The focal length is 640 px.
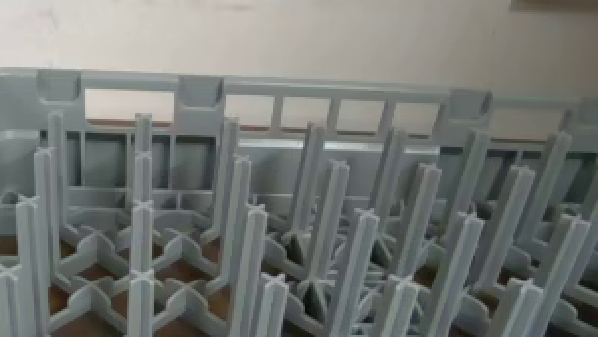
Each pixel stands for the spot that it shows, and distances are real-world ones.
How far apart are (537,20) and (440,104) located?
23.1 cm

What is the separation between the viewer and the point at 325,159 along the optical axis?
0.483 metres

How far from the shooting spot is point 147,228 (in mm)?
371

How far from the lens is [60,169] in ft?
1.356

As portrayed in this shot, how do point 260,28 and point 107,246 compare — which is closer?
point 107,246

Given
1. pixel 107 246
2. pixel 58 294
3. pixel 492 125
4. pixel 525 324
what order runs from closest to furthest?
pixel 525 324
pixel 58 294
pixel 107 246
pixel 492 125

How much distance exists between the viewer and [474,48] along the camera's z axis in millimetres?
653

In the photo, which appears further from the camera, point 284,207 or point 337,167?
point 284,207

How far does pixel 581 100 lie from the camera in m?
0.499

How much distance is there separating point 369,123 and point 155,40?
8.59 inches

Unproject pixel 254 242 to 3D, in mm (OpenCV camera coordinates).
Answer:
(-22, 36, 309)

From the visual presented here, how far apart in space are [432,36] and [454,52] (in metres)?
0.029

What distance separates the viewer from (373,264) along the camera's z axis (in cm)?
42.3

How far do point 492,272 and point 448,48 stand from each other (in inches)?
11.35

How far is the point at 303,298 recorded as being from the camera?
0.387m

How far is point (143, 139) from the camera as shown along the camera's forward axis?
0.429 metres

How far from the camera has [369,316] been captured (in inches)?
14.90

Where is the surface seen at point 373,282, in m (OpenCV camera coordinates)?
(0.043, 0.070, 0.405)

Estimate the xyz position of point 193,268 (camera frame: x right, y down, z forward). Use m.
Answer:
(-0.067, 0.063, 0.397)

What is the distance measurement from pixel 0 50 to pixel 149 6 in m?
0.141

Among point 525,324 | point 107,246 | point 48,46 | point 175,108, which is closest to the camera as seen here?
point 525,324

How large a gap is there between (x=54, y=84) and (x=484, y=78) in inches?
16.70

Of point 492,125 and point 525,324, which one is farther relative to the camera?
point 492,125
